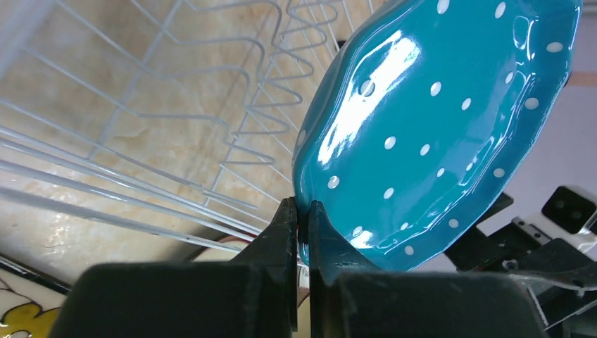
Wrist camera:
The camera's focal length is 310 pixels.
Input: How far is the spot at pixel (501, 241) away from the spot at pixel (560, 134)?
(A) 0.667 m
(B) 0.933 m
(C) 1.307 m
(D) 0.476 m
Output: D
Input: How far is the spot at pixel (508, 251) from me, looking through this camera?
(A) 0.327 m
(B) 1.565 m
(C) 0.716 m
Output: A
Input: Depth-wise, the spot at pixel (501, 241) or the spot at pixel (560, 134): which comes first?
(A) the spot at pixel (501, 241)
(B) the spot at pixel (560, 134)
Output: A
Input: How much more distant than the spot at pixel (105, 256) is the spot at pixel (533, 255)?
(A) 0.069 m
(B) 0.101 m
(C) 0.216 m
(D) 0.148 m
Output: A
